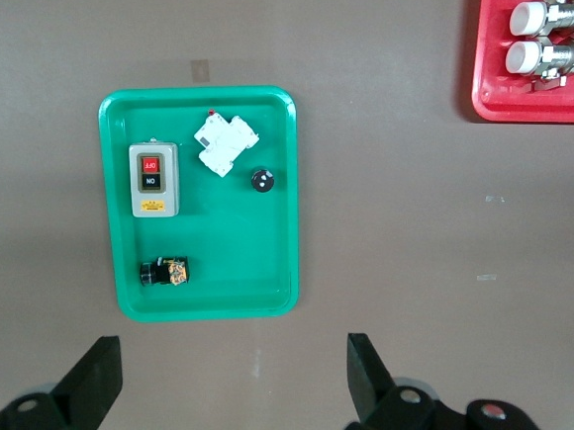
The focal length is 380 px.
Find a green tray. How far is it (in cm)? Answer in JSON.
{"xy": [236, 232], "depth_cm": 57.0}
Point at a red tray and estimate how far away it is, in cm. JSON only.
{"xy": [502, 99], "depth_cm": 54.6}
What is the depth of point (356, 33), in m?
0.523
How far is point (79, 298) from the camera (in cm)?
57.9
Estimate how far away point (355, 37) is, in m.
0.524
